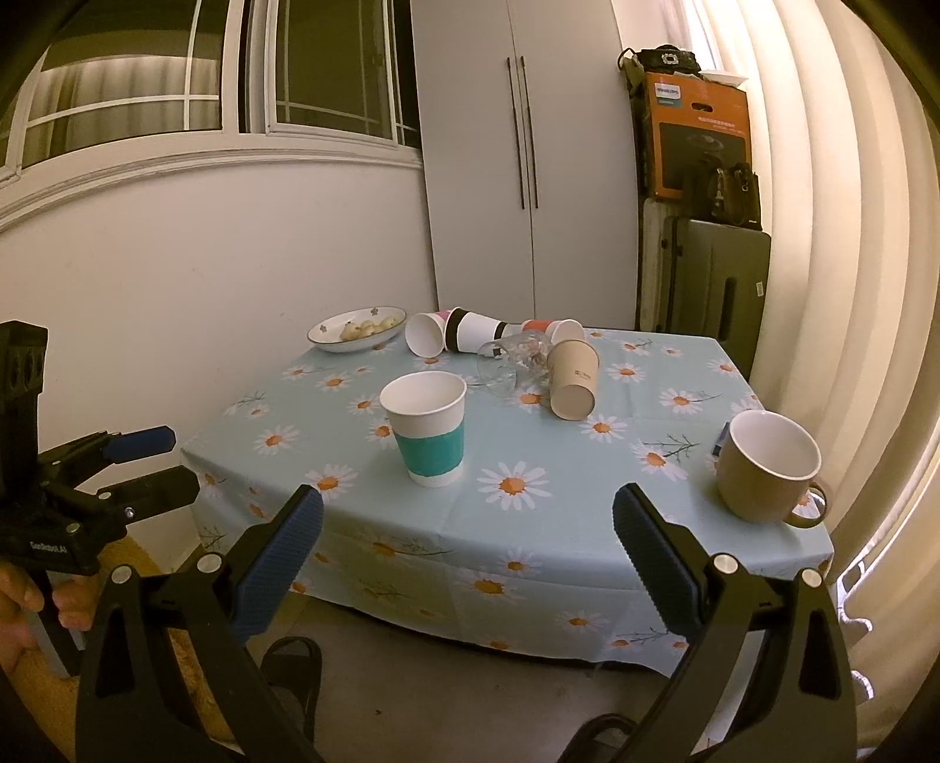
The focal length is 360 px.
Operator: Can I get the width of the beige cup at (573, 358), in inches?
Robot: 2.1 in.
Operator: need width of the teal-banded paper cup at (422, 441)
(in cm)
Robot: 6.2 cm.
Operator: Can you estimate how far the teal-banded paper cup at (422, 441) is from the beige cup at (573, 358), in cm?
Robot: 21.2 cm.
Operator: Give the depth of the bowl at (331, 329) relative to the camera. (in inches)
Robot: 28.8 in.
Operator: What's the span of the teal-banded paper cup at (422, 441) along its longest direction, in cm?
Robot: 10.5 cm.
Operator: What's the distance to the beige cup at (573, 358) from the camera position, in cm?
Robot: 40.9 cm.
